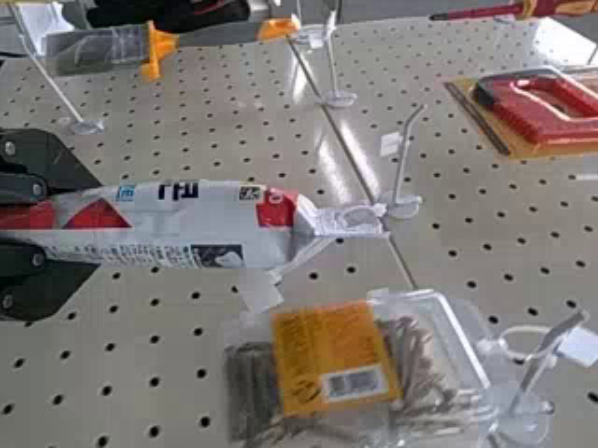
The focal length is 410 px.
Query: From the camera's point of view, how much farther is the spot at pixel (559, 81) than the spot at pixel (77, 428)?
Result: Close to 4.5 inches.
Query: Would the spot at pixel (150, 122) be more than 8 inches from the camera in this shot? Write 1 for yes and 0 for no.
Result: 1
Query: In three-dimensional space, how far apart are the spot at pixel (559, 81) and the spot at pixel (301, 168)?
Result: Estimated: 8.7 inches.
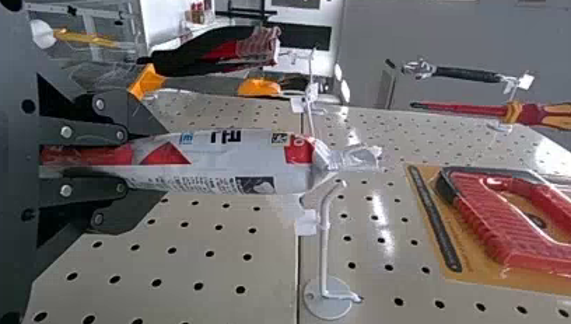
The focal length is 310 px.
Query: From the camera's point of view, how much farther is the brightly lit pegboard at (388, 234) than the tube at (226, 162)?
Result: Close to 6.2 inches.
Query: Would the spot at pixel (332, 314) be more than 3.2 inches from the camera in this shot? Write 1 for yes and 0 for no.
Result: 1
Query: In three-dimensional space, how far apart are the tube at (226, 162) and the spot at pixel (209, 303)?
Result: Estimated: 5.4 inches.
